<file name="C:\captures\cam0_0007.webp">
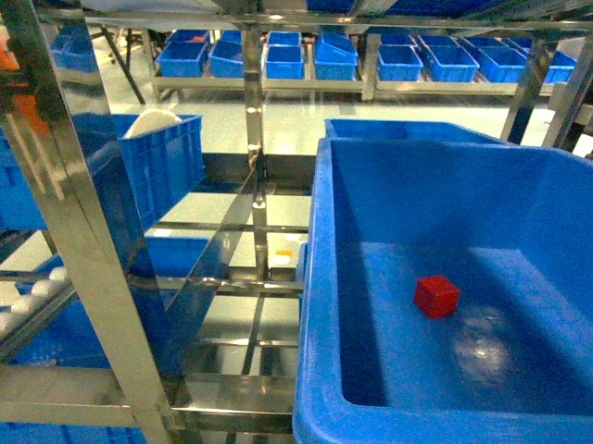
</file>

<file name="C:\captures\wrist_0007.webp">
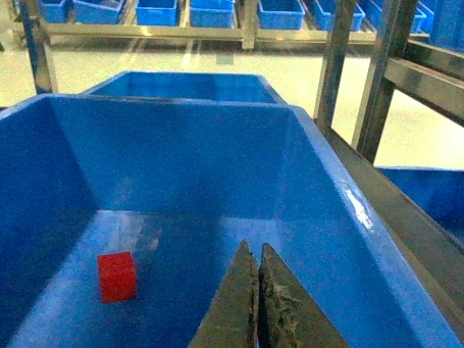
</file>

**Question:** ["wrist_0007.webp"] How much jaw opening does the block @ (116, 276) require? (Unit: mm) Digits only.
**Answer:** 37

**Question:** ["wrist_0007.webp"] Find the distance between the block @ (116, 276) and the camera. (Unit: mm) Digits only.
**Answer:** 411

